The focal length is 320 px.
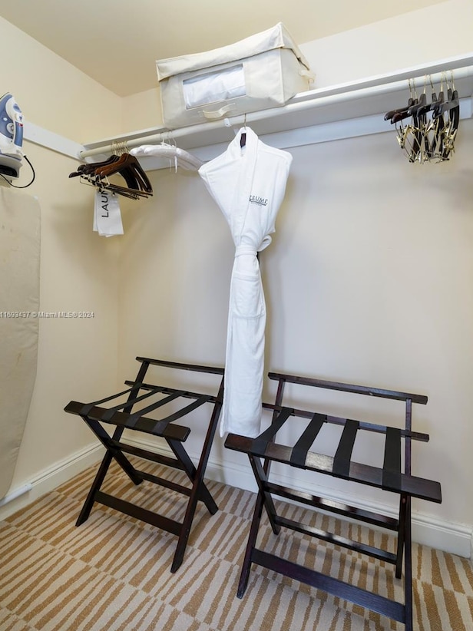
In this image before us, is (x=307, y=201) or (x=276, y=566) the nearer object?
(x=276, y=566)

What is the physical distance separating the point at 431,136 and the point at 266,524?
2.03 meters

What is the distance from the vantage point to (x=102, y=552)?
1481mm

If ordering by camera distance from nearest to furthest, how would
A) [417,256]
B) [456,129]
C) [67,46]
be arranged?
[456,129] → [417,256] → [67,46]

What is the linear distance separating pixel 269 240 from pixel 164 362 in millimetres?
930

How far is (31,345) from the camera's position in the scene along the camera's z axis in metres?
1.71

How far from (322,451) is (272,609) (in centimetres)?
72

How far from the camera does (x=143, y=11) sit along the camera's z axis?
1557 mm

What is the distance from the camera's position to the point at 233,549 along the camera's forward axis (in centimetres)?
150

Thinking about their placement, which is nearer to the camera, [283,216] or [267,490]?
[267,490]

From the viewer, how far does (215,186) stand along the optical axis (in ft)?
4.78

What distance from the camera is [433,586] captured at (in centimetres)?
131

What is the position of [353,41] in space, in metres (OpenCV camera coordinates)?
(0.60, -1.39, 1.61)

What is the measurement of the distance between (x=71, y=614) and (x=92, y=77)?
9.15 feet

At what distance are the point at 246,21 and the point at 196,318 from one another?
159 centimetres

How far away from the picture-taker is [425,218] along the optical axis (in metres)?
1.48

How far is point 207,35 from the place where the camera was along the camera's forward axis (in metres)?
1.70

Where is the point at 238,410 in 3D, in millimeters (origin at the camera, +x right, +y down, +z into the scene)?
(10, 426, 1434)

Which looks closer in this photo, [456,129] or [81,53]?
[456,129]

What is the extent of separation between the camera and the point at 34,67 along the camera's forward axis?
173 centimetres

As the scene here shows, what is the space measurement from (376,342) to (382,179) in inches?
31.7

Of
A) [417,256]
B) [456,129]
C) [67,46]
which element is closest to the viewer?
[456,129]

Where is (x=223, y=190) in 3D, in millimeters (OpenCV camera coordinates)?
(-60, -566, 1446)
